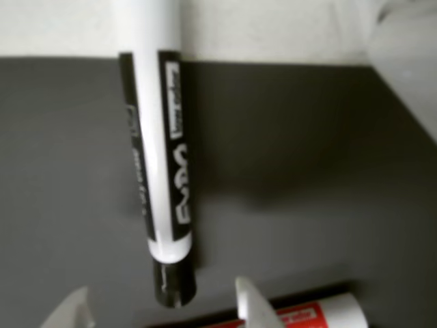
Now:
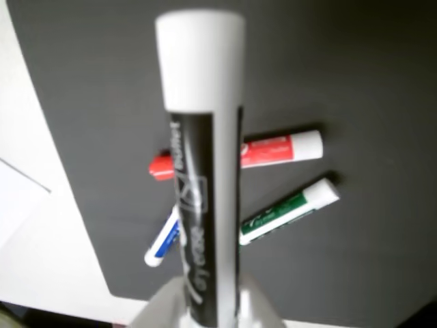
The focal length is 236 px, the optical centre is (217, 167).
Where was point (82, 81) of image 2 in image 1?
[33, 264]
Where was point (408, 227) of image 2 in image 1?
out of view
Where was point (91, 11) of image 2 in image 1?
[43, 196]
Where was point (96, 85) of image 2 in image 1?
[51, 267]
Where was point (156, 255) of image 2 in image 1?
out of view
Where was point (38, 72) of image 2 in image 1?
out of view
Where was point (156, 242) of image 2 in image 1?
out of view
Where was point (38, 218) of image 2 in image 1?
out of view
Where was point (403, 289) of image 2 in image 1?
out of view
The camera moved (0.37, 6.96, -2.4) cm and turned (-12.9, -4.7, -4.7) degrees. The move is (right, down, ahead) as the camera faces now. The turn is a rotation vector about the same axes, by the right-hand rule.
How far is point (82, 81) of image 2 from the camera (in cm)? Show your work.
In image 1: (33, 264)
Lens distortion: small
With the camera's turn undone = (33, 264) rotated by (12.9, 4.7, 4.7) degrees = (67, 190)
Shift in y = 190 - 81 = 109 px
Pixels from centre = 190 - 167 = 23 px
Depth = (focal length * move down - pixels from centre * move ahead) / shift = (236 * 6.96 - 23 * (-2.4)) / 109 = (1642.56 - (-55.2)) / 109 = 1697.76 / 109 = 15.6 cm
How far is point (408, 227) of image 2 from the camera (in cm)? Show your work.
In image 1: out of view, so can't triangulate
Estimated depth: about 20.1 cm
